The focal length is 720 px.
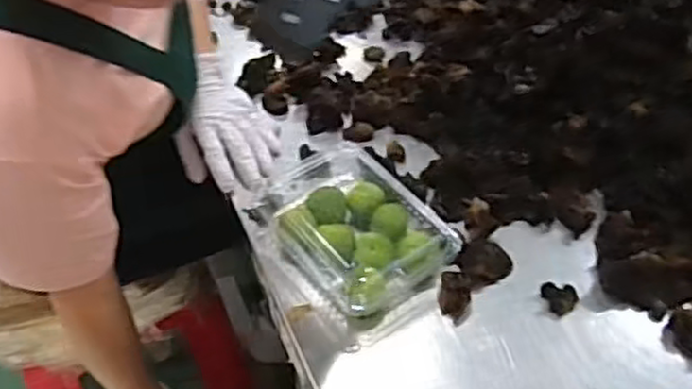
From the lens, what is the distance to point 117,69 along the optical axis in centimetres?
62.9

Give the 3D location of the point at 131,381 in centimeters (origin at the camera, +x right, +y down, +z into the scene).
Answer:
(-24.6, 21.6, 82.9)

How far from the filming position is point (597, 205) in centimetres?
72.9

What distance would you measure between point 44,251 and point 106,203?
6.9cm

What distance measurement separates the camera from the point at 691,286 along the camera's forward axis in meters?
0.674

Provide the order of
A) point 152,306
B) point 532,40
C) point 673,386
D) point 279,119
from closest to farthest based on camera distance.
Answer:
point 673,386 < point 532,40 < point 279,119 < point 152,306

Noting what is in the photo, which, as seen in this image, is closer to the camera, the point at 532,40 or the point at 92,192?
the point at 92,192

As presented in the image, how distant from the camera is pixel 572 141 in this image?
2.455 feet

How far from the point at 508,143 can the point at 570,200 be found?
88 mm

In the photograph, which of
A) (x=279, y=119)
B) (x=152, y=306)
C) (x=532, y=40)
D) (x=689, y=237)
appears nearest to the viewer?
(x=689, y=237)

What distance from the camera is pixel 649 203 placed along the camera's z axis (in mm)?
703

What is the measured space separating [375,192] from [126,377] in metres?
0.371

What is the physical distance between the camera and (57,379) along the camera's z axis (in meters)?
1.078

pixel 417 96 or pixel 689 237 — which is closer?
pixel 689 237

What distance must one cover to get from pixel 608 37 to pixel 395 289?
0.335 meters

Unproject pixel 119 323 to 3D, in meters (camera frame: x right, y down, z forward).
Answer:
(-0.246, 0.140, 0.781)

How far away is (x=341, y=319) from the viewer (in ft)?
2.162

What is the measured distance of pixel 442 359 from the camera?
24.40 inches

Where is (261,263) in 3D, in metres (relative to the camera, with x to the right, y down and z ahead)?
(-0.082, 0.068, 0.700)

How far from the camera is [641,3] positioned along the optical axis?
28.27 inches

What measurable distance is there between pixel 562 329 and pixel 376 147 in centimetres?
28.0

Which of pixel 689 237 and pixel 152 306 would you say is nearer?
pixel 689 237

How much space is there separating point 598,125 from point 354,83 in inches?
10.91
